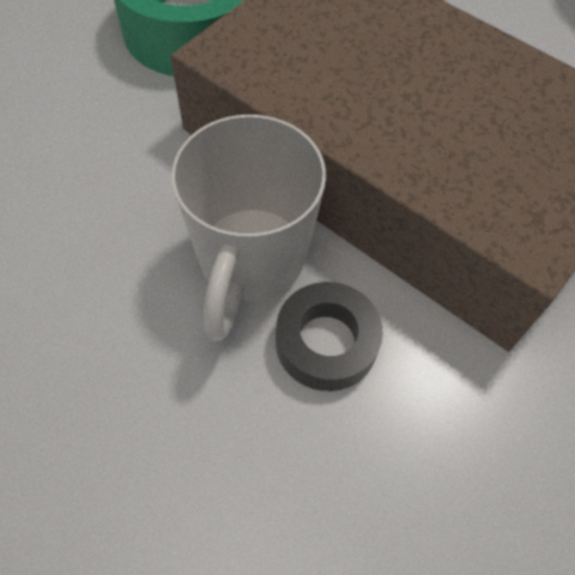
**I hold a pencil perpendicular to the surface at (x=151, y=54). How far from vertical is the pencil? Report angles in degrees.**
90

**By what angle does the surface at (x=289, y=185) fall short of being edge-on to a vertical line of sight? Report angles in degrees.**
5

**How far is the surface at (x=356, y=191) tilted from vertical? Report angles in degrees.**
0

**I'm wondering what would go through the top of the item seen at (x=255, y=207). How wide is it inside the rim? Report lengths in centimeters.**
7.4

